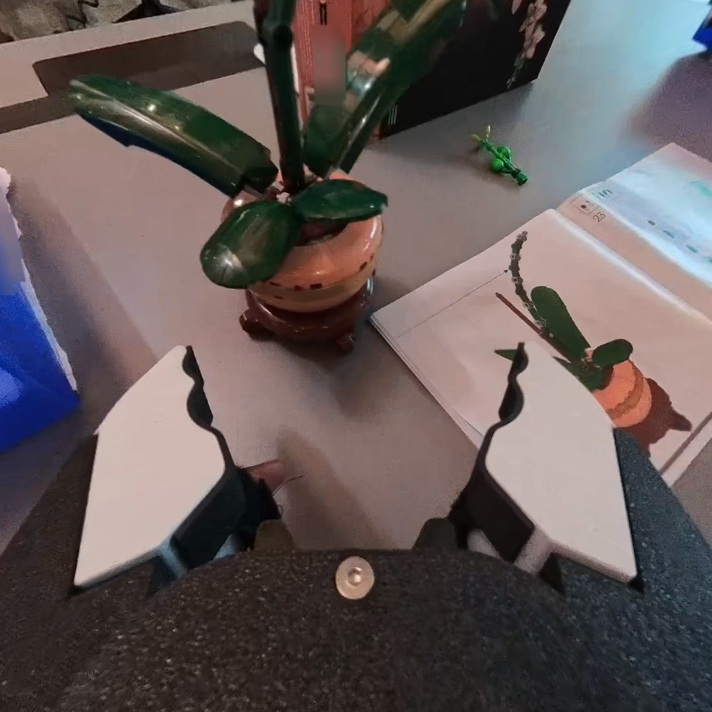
[request] Depth of the spot at pixel column 445, row 287 from the viewer?
a. 5cm
b. 23cm
c. 11cm
d. 3cm
[reply] b. 23cm
[request] Could you check which is nearer to the camera, the spot at pixel column 668, row 181 or the spot at pixel column 326, row 403?
a. the spot at pixel column 326, row 403
b. the spot at pixel column 668, row 181
[reply] a. the spot at pixel column 326, row 403
[request] Is the spot at pixel column 88, row 276 nearer the camera than the spot at pixel column 519, row 543, or is it the reverse?
a. the spot at pixel column 88, row 276
b. the spot at pixel column 519, row 543
[reply] b. the spot at pixel column 519, row 543
[request] Next, the distance between the spot at pixel column 326, row 403 and the spot at pixel column 88, row 276.
a. 36cm
b. 10cm
c. 19cm
[reply] c. 19cm
[request] What's the range from the camera to the spot at pixel column 604, row 494?
a. 12cm
b. 7cm
c. 4cm
[reply] b. 7cm
[request] Please determine how far apart the spot at pixel column 668, row 181 and the spot at pixel column 519, row 543 are.
a. 40cm
b. 85cm
[reply] a. 40cm
